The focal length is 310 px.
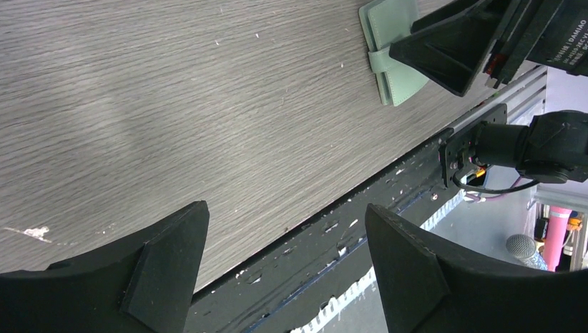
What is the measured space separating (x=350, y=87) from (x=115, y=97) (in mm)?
209

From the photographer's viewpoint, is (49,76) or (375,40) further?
(375,40)

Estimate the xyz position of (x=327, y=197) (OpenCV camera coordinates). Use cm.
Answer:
(3.5, 3.2, 31.8)

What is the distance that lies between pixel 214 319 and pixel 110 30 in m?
0.229

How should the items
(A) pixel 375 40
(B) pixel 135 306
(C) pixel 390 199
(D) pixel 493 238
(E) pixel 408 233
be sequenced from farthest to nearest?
(D) pixel 493 238, (C) pixel 390 199, (A) pixel 375 40, (E) pixel 408 233, (B) pixel 135 306

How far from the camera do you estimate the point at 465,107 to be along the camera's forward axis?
1.509 feet

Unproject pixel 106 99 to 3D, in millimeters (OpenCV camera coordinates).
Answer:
(-116, -41, 188)

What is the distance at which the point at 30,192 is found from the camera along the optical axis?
0.569ft

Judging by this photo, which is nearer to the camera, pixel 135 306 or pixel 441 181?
pixel 135 306

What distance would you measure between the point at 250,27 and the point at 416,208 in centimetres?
31.6

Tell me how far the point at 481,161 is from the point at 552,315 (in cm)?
49.6

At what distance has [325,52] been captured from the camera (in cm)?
28.4

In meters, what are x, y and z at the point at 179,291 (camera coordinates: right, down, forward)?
(-0.041, 0.045, 0.110)

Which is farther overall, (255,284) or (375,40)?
(375,40)

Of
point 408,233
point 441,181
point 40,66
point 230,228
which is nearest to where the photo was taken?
point 408,233

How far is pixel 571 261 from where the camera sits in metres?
1.084

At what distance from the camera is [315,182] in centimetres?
30.3

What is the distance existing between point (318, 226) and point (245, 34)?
19.2 centimetres

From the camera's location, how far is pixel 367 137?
33.8cm

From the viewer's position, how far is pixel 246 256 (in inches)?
10.63

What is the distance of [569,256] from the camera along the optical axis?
1.081 meters

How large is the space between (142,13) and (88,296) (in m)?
0.187

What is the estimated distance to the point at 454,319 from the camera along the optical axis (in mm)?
69
